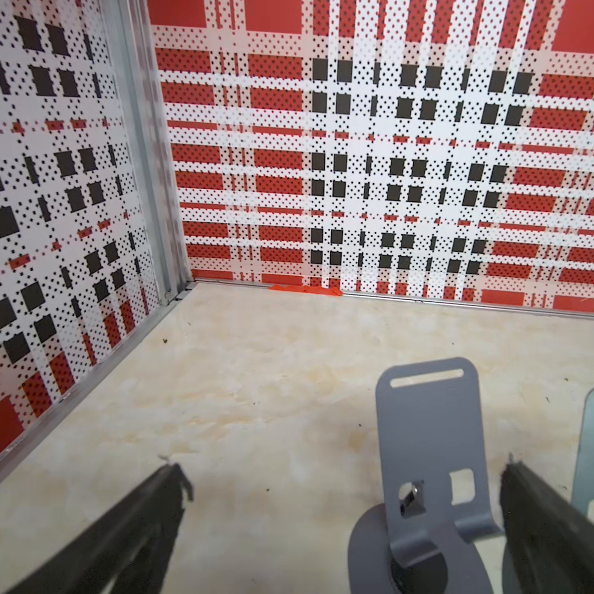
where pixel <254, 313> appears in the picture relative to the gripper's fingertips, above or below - Above
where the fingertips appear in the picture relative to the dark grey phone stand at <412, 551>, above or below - Above
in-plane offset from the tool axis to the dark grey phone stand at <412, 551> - Right 3 centimeters and down 8 centimeters
